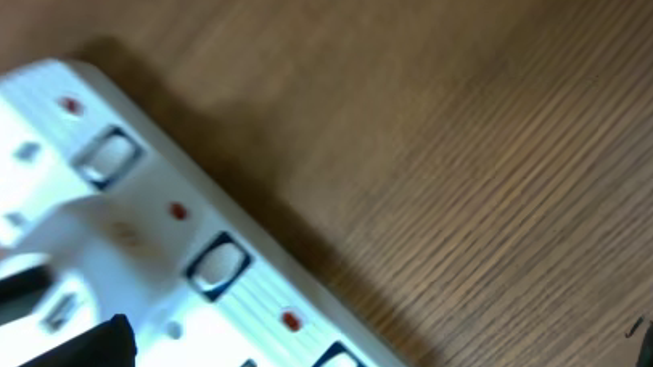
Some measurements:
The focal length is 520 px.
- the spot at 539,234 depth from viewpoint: 18cm
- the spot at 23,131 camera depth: 19cm
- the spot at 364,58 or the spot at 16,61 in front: the spot at 364,58
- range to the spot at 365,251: 19cm
